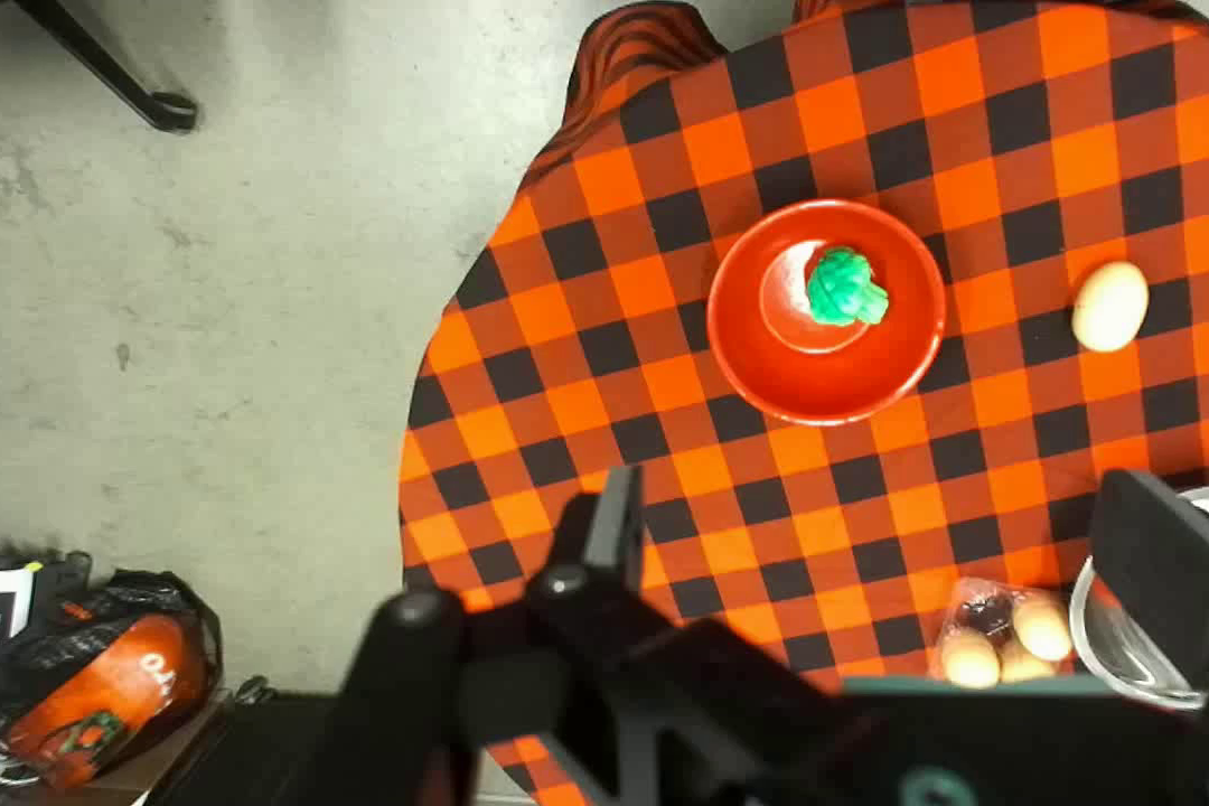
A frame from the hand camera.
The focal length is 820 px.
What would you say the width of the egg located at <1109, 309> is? roughly 48 millimeters
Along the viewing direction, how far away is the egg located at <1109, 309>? roughly 594 millimeters
